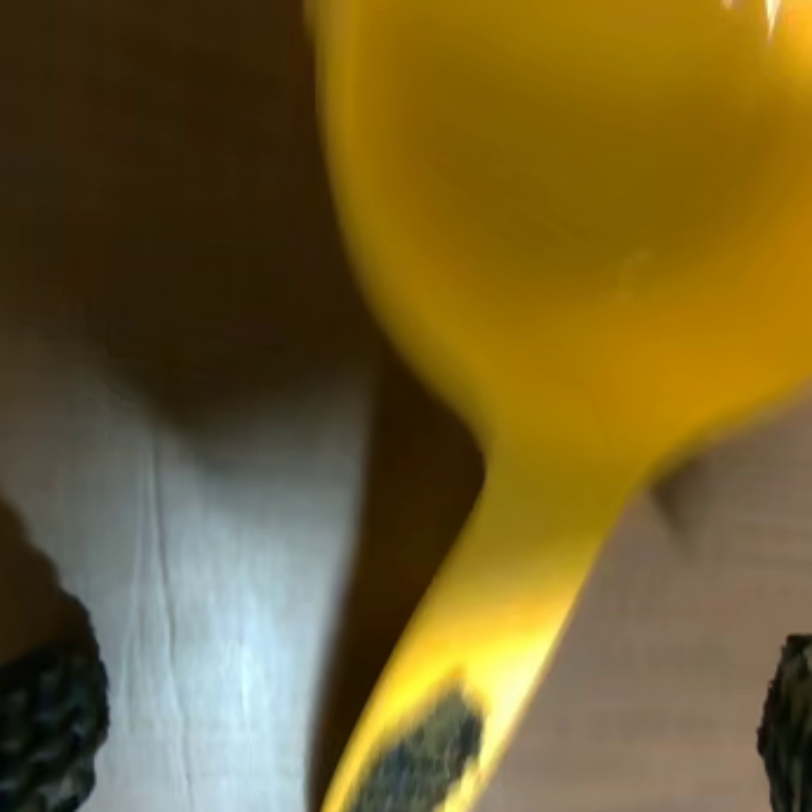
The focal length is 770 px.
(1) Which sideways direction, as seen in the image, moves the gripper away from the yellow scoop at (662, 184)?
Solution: Left.
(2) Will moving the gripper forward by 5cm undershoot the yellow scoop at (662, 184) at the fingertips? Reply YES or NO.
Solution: NO.
